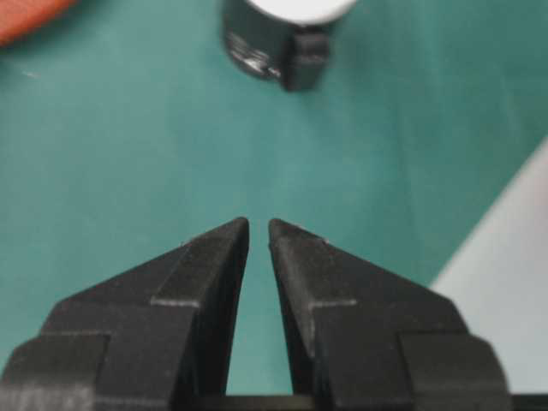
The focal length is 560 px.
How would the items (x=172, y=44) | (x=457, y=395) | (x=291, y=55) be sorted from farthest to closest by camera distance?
(x=172, y=44), (x=291, y=55), (x=457, y=395)

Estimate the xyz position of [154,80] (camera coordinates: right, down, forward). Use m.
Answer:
(-0.070, -0.079, 0.333)

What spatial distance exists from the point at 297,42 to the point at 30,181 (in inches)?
6.34

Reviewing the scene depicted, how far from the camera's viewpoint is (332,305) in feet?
0.28

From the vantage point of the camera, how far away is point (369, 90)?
1.186 ft

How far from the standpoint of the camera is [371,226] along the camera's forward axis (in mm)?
334

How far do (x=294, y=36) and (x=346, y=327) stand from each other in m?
0.24

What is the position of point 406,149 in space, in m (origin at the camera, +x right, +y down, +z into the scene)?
(0.086, -0.040, 0.354)

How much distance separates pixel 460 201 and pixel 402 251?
0.177 feet

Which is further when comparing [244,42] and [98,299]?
[244,42]

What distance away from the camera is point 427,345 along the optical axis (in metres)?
0.07

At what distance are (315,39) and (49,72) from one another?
0.509ft

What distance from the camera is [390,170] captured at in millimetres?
347

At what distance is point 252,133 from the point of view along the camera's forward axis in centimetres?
33.6

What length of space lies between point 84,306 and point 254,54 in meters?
0.27

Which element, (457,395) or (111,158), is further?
(111,158)

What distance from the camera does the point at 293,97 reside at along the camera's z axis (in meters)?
0.35

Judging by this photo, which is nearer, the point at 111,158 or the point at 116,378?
the point at 116,378

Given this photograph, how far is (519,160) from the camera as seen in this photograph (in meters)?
0.37

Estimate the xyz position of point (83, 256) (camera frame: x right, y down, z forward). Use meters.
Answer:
(-0.100, 0.023, 0.295)

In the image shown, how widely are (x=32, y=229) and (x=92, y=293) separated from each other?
22.7cm

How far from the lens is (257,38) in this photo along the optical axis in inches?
12.20

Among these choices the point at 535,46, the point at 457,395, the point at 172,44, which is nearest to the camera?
the point at 457,395
